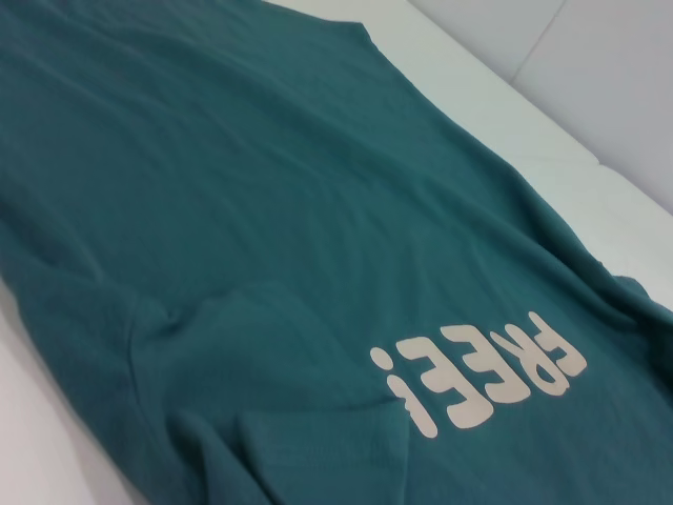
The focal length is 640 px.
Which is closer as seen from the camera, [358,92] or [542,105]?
[358,92]

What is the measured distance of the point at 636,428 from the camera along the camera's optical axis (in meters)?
0.372

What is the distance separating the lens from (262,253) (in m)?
0.334

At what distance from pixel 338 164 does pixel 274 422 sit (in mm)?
250

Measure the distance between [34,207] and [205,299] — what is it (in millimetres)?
83

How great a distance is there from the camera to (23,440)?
0.668 ft

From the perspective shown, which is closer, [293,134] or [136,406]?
[136,406]

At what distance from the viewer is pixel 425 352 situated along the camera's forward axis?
1.090ft

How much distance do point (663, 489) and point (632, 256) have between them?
0.319 meters

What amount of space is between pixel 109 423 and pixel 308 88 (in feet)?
1.280

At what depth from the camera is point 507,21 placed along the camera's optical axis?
3.093 feet

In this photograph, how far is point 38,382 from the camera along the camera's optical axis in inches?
8.72

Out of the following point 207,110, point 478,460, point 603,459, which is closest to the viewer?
point 478,460

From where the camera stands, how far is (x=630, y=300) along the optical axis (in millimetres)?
446

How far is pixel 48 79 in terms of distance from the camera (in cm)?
36.7

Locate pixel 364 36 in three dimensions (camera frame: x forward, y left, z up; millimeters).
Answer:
(736, -40, 252)

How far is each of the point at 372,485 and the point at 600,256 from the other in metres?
0.402

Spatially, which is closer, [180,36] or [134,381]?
[134,381]

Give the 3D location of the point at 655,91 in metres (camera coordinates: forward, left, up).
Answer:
(0.810, -0.408, 0.208)

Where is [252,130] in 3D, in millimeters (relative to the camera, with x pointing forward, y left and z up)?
(436, 52, 86)

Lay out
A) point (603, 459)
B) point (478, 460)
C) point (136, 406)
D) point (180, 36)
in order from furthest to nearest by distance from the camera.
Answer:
point (180, 36) → point (603, 459) → point (478, 460) → point (136, 406)

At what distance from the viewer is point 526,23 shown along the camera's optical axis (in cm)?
92.3

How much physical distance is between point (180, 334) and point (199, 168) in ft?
0.456
